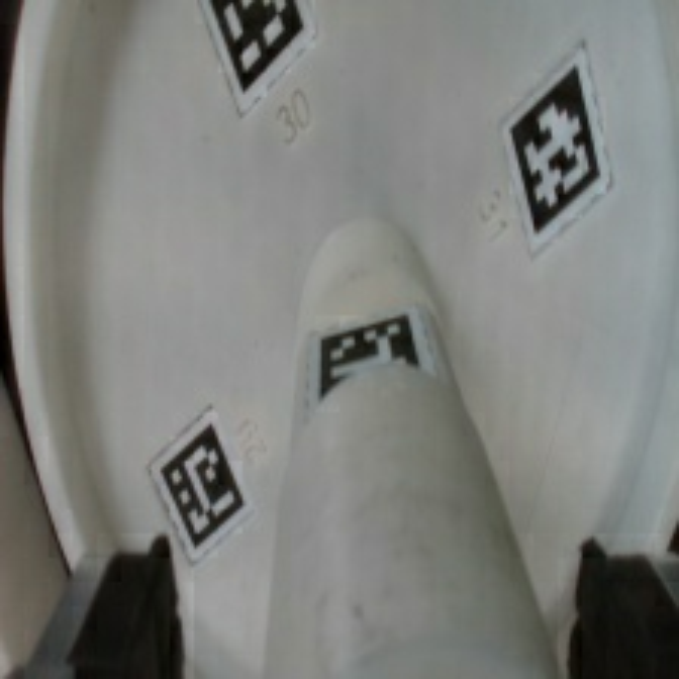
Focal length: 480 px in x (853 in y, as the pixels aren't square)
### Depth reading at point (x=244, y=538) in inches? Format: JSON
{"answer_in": 6.4}

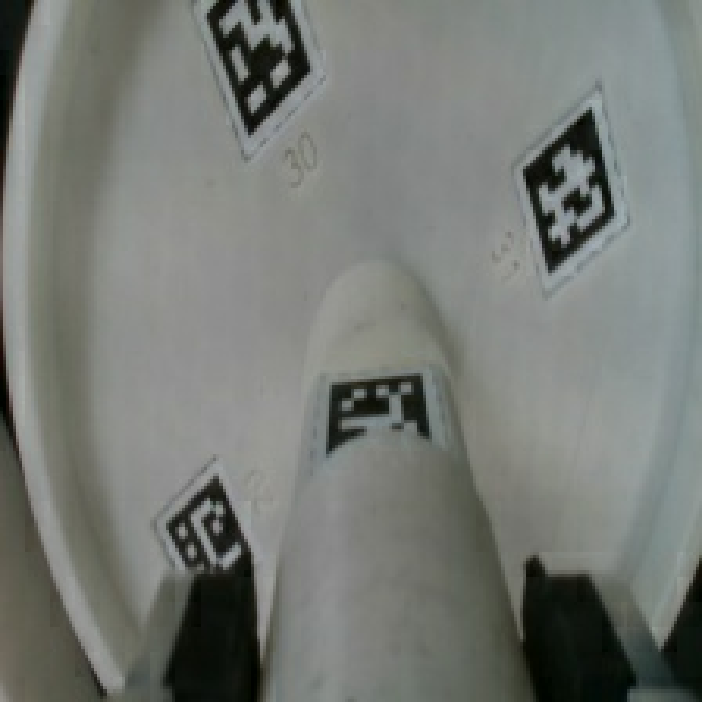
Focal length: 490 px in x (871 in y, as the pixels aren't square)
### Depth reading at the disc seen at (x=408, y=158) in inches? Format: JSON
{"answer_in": 5.4}

